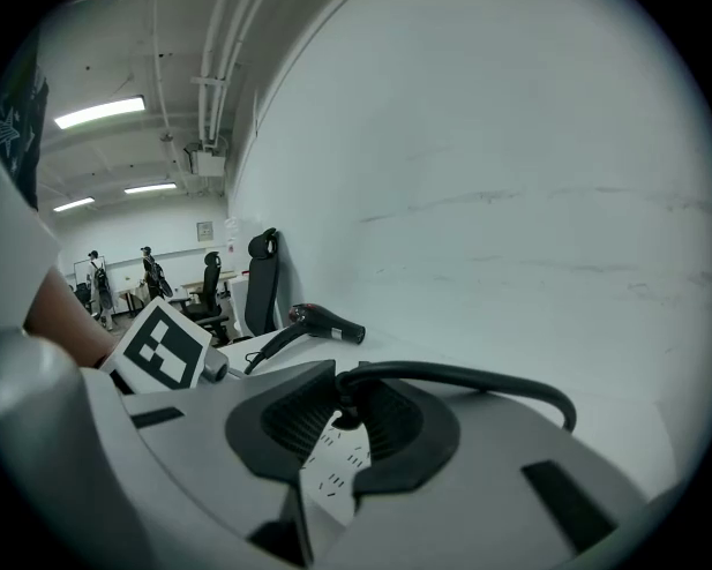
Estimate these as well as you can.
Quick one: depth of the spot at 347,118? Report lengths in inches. roughly 15.6 in
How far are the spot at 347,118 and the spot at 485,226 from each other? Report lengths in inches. roughly 19.3 in
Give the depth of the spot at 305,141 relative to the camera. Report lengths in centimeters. roughly 58.6 cm
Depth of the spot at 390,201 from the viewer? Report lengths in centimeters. roughly 36.9 cm
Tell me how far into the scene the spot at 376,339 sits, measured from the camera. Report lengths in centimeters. roughly 43.3 cm
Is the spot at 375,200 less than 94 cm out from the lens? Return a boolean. true
